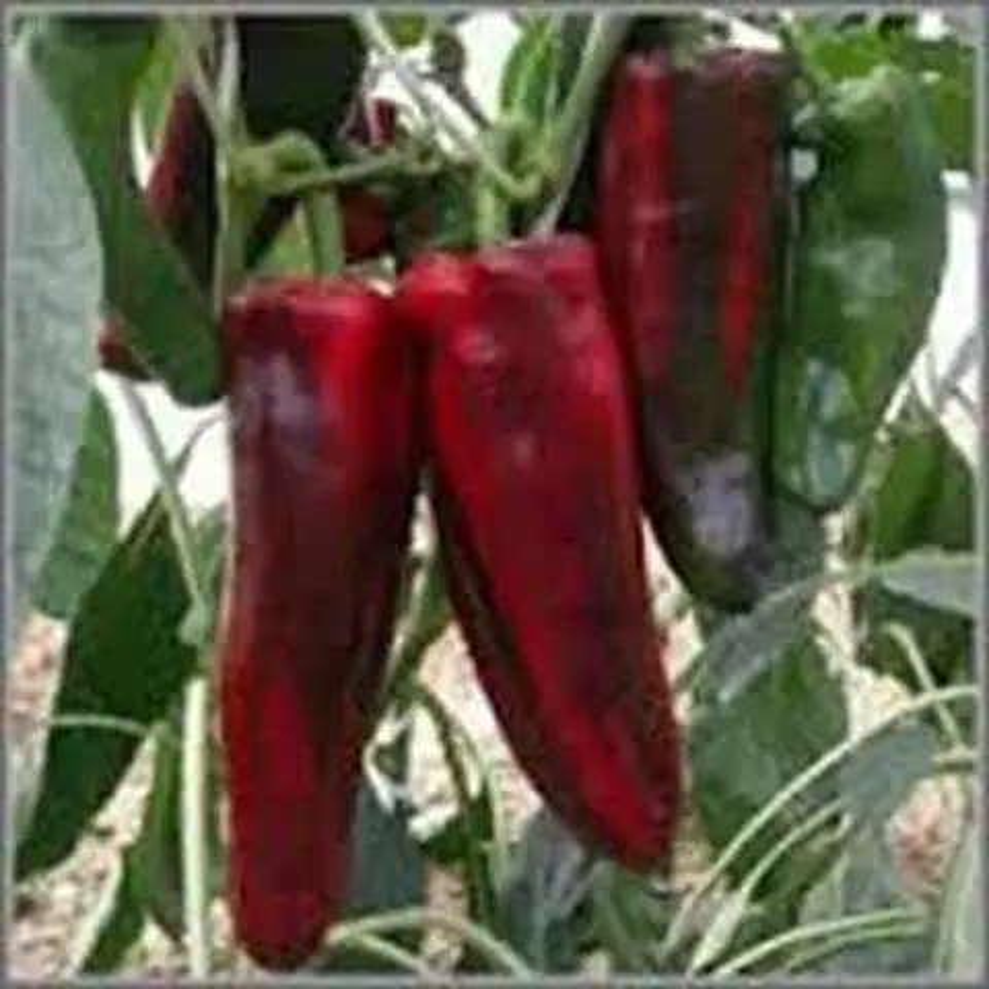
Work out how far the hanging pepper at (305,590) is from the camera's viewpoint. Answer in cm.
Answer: ~107.2 centimetres.
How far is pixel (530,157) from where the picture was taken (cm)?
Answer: ~106.9 centimetres.
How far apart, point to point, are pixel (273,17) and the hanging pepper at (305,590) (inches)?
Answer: ~4.8 inches.
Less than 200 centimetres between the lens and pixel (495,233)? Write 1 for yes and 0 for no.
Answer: 1
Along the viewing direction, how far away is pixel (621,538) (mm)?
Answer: ~1076 millimetres.
